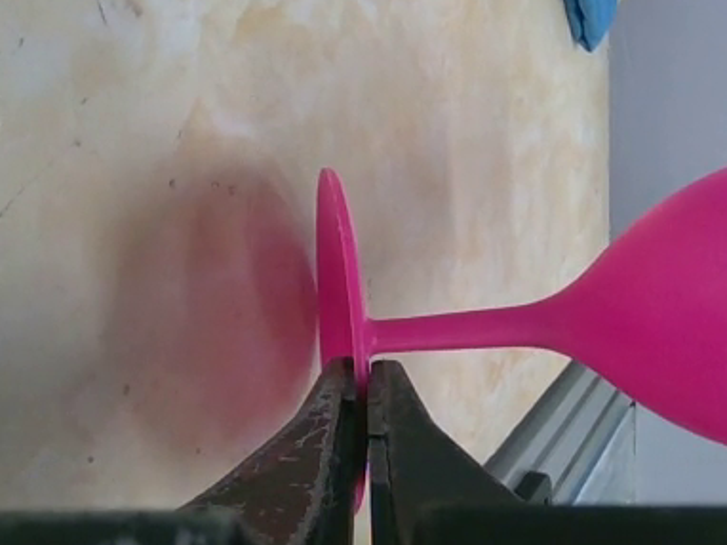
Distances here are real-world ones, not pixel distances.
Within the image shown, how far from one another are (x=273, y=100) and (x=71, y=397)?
0.084m

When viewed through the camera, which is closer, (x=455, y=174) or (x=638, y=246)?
(x=638, y=246)

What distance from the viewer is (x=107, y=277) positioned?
0.469ft

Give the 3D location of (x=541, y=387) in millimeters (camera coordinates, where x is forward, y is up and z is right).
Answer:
(366, -57, 88)

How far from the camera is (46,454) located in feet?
0.438

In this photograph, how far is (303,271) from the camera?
0.639 feet

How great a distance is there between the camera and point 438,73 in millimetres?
252

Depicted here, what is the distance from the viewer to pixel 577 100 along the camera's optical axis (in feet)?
1.272

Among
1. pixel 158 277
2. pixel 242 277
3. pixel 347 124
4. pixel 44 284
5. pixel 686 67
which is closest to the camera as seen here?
pixel 44 284

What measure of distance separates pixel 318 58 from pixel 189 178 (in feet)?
0.186

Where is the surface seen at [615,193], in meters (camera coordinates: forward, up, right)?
(0.513, 0.055, 0.175)

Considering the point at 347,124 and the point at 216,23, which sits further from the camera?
the point at 347,124

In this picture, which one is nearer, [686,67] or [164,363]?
[164,363]

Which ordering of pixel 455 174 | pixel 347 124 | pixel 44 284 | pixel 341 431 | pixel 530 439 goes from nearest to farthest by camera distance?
1. pixel 341 431
2. pixel 44 284
3. pixel 347 124
4. pixel 455 174
5. pixel 530 439

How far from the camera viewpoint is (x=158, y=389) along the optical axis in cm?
15.5

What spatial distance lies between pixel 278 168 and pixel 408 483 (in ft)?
0.364

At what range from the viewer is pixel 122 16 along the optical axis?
142 mm

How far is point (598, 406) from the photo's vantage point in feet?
1.475

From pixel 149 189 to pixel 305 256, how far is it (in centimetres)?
5.4

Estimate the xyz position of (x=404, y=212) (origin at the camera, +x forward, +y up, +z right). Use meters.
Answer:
(0.238, 0.019, 0.013)

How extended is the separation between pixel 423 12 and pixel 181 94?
11.3cm

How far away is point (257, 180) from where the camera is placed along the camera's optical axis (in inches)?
6.98

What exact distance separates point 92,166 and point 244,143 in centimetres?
4.2
